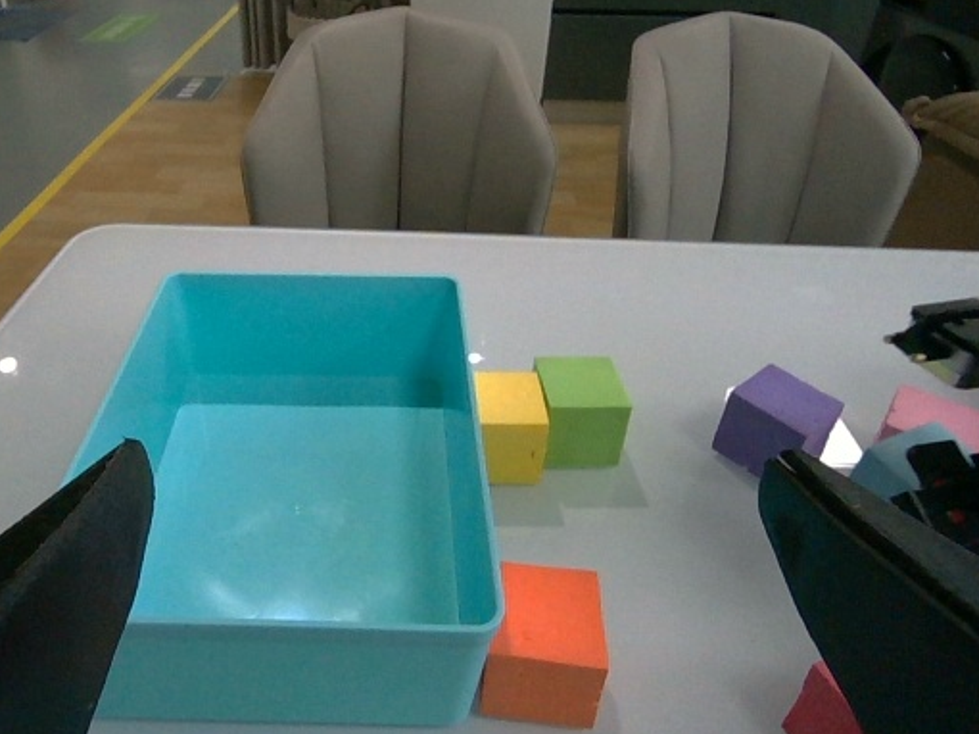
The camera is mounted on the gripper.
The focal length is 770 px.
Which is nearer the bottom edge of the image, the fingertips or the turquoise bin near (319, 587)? the turquoise bin near (319, 587)
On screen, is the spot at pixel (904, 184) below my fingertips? no
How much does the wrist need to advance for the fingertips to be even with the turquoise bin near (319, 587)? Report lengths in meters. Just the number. 0.255
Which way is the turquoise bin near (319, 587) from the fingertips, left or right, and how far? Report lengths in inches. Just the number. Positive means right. -1.9
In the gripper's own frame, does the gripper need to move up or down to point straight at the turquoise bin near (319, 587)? down
